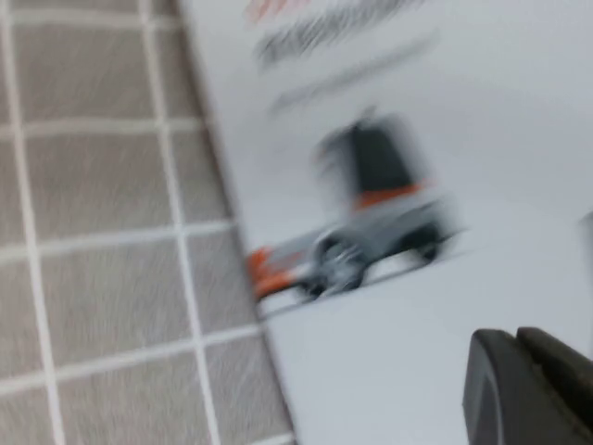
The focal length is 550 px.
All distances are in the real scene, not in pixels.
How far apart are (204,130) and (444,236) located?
0.386 ft

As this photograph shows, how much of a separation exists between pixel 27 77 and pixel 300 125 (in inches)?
4.21

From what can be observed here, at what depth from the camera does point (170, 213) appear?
0.21 metres

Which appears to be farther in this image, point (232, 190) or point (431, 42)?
point (431, 42)

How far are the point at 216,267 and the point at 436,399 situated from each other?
0.354 feet

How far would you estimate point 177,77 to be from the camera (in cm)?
22.7

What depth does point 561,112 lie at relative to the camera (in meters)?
0.31

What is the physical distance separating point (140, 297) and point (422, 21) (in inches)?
7.65

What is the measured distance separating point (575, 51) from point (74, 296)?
30.0 centimetres

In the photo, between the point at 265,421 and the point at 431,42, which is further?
the point at 431,42

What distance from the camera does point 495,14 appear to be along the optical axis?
30.6cm

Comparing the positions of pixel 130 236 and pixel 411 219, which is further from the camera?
pixel 411 219

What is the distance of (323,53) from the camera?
25.4cm

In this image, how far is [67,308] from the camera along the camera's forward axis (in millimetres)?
192

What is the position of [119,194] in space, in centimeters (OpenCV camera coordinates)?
(-6.7, -1.1, 20.7)

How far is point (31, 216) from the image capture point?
0.20 meters

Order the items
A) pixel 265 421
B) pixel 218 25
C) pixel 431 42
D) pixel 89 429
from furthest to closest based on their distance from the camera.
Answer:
pixel 431 42
pixel 218 25
pixel 265 421
pixel 89 429

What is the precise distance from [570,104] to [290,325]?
0.21 meters

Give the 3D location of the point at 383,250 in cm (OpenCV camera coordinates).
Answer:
(3.7, 1.1, 24.1)

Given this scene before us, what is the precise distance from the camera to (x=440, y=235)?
255mm

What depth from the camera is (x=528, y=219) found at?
28.0 centimetres

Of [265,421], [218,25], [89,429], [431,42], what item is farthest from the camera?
[431,42]

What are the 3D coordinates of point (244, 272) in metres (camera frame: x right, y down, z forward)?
(-0.021, 0.019, 0.218)
